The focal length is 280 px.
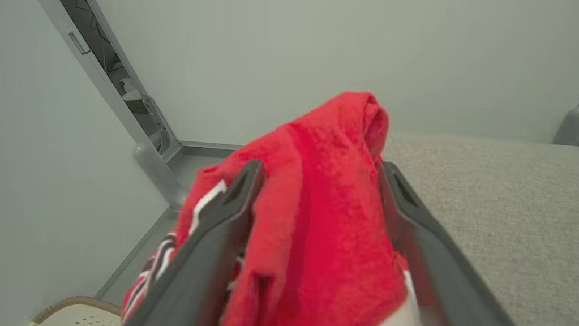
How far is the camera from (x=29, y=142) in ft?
1.31

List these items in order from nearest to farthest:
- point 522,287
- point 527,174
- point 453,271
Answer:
point 453,271 < point 522,287 < point 527,174

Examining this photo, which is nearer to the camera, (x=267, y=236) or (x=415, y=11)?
(x=267, y=236)

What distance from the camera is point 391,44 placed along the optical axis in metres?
0.47

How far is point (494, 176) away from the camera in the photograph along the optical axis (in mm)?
221

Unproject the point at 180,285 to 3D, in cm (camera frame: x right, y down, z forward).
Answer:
(-2.4, 2.7, 6.4)

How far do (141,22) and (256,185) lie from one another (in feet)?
2.23

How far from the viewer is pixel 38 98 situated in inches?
15.78

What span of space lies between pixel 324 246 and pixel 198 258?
0.04 m

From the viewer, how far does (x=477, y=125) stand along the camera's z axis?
512mm

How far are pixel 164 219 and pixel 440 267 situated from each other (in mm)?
677

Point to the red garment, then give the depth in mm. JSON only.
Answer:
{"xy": [316, 255], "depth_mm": 83}

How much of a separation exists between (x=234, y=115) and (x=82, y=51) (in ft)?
1.08

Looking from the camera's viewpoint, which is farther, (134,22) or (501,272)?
(134,22)

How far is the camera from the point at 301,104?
2.033ft

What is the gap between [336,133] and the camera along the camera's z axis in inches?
4.19

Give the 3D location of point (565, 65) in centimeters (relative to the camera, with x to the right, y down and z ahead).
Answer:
(44.5, -15.8, 39.6)

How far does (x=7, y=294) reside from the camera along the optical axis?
39.9 cm
